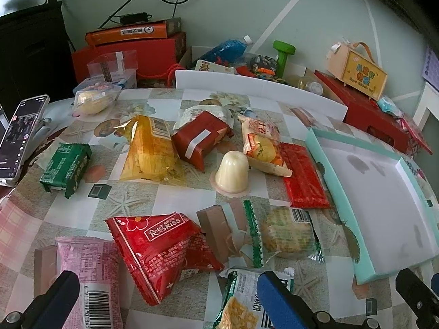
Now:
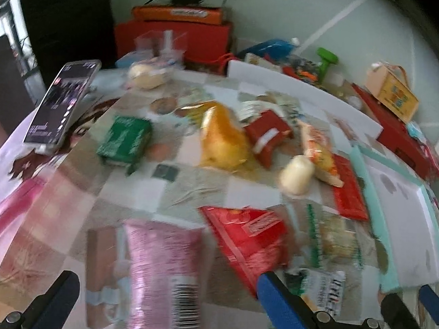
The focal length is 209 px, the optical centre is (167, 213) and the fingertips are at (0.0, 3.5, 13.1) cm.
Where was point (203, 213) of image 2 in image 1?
[110, 224]
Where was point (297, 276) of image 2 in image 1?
[226, 278]
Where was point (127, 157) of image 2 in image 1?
[63, 181]
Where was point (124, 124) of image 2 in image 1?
[64, 151]
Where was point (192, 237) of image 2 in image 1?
[106, 247]
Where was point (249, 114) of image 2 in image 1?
[187, 120]
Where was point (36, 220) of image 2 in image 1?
out of view
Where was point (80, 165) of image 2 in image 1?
[28, 193]
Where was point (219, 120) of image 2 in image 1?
[142, 132]
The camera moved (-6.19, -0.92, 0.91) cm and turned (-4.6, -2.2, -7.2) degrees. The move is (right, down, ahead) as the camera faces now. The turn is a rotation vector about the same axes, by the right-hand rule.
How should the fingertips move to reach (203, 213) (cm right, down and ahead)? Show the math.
Same point in image 1: (110, 224)
Lens distortion: small
Corrected for the turn = (110, 224) rotated by (4.6, 2.2, 7.2) degrees = (119, 201)
Shift in x = 119 - 203 = -84 px
Pixels from centre = 119 - 167 = -48 px
Depth = (focal length * move right - pixels from centre * move ahead) / shift = (209 * (-6.19) - (-48) * 0.91) / (-84) = (-1293.71 - (-43.68)) / (-84) = -1250.03 / (-84) = 14.9 cm
Right of the camera = (x - centre x) * depth / focal length = (203 - 167) * 14.9 / 209 = 2.6 cm
Down from the camera = (y - centre y) * depth / focal length = (213 - 213) * 14.9 / 209 = 0.0 cm
Offset = (right, down, depth) - fingertips = (2.6, 0.0, 14.9) - (0.0, 3.5, 13.1) = (2.6, -3.5, 1.8) cm
If I closed now, would that point be between the fingertips? no
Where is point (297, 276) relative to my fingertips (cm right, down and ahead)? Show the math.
Same point in image 1: (226, 278)
Lens distortion: too large to triangulate
Depth by eye ≈ 14.2 cm
Right of the camera ≈ 10.7 cm
Down from the camera ≈ 5.2 cm
Offset = (right, down, depth) - fingertips = (10.7, 5.2, 14.2) - (0.0, 3.5, 13.1) = (10.7, 1.7, 1.1) cm
If I closed now, would that point be between the fingertips? no
